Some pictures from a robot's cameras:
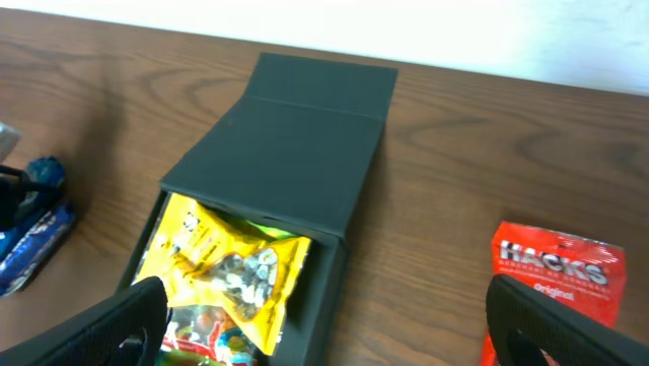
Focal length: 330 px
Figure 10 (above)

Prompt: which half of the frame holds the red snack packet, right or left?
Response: right

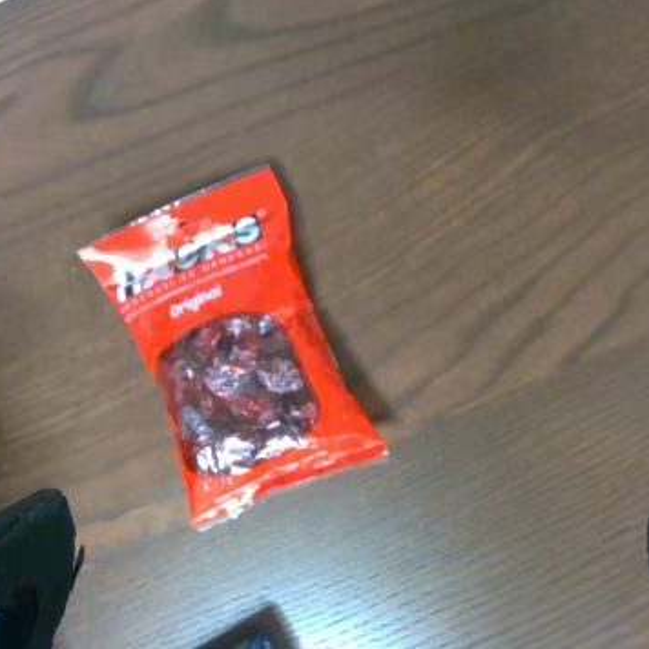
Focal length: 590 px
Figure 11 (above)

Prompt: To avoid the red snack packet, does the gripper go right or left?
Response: right

